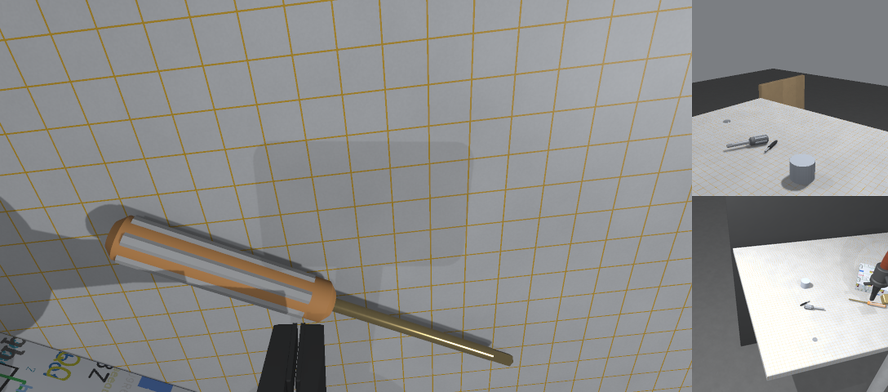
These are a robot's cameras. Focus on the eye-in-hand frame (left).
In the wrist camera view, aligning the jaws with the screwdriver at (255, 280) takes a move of 15 millimeters left and 10 millimeters up.
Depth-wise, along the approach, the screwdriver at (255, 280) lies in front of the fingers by 14 millimeters.
